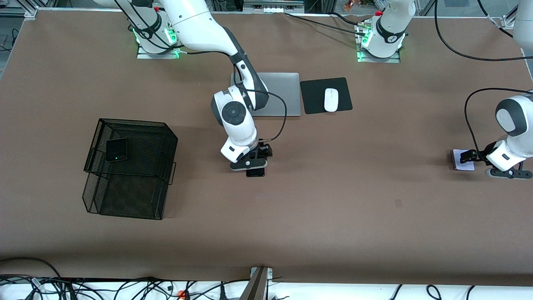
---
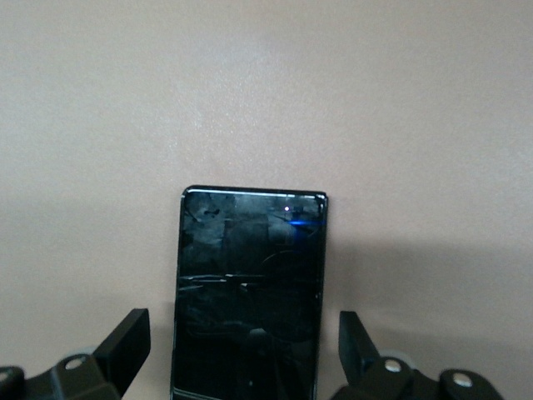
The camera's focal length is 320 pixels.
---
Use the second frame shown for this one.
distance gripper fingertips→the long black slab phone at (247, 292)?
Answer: approx. 1.9 centimetres
